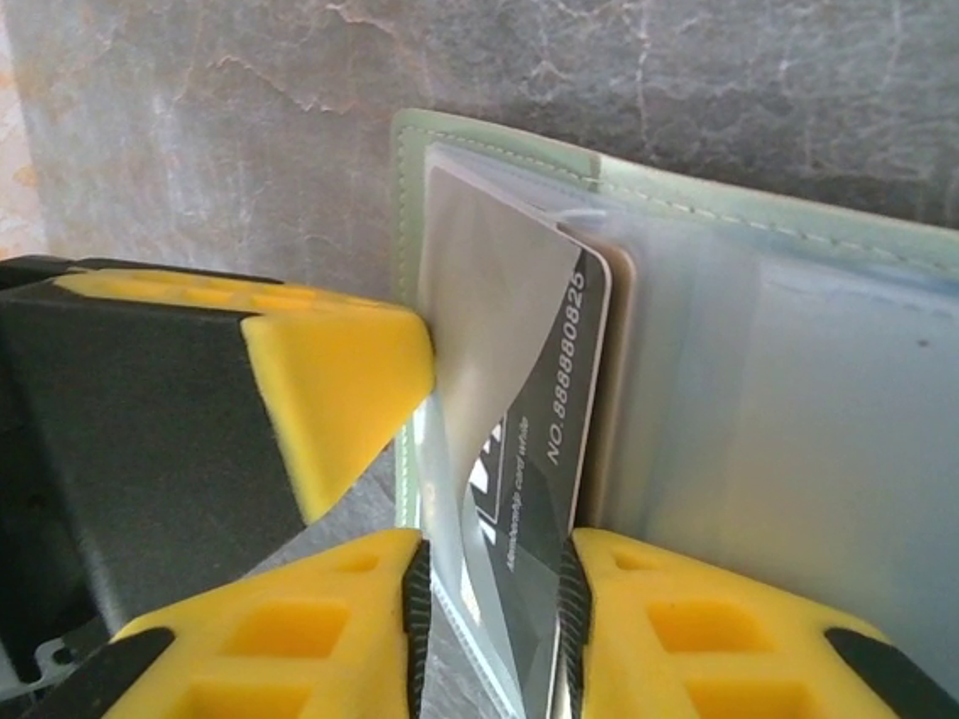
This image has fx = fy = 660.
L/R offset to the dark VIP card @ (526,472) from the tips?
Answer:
right: 5 mm
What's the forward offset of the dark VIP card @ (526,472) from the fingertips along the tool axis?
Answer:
16 mm
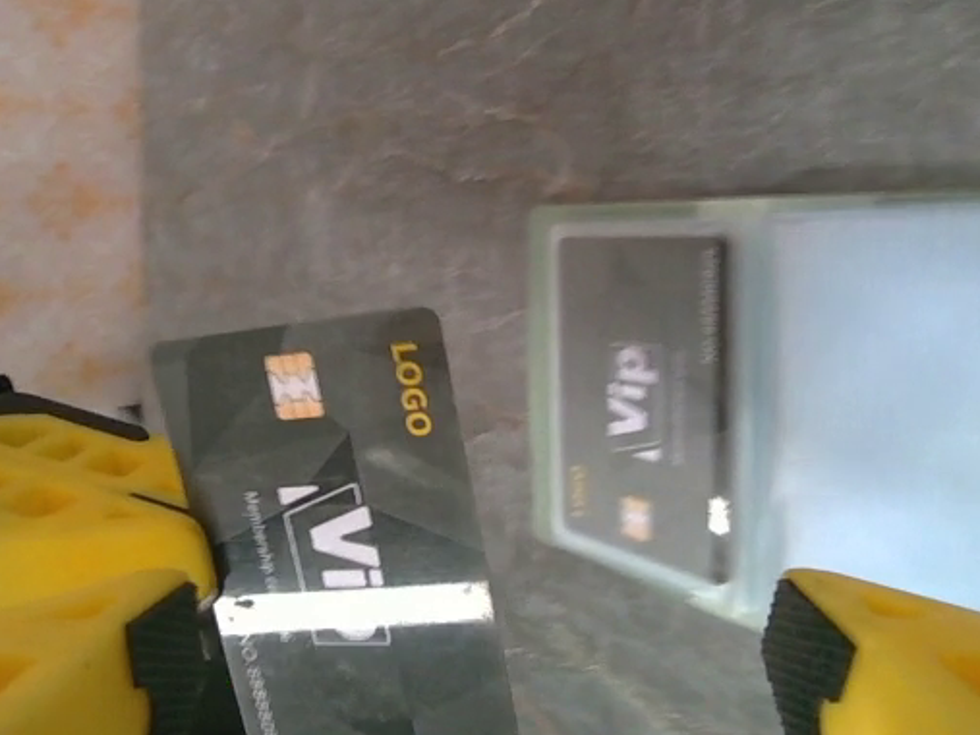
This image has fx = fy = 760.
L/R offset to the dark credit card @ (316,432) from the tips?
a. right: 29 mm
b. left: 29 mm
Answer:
b. left: 29 mm
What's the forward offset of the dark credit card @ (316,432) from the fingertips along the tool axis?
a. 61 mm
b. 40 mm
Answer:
b. 40 mm
